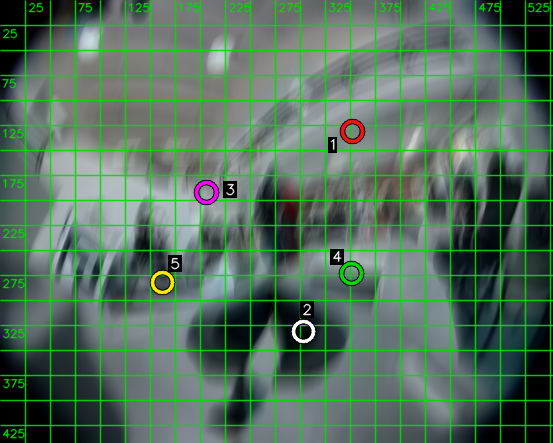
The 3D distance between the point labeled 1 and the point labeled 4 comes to three hundred forty-six centimetres.
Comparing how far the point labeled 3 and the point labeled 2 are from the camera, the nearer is the point labeled 2.
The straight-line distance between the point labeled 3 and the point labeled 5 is five hundred seventeen centimetres.
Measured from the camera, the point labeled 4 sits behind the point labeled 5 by twenty centimetres.
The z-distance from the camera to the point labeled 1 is two hundred forty-seven centimetres.
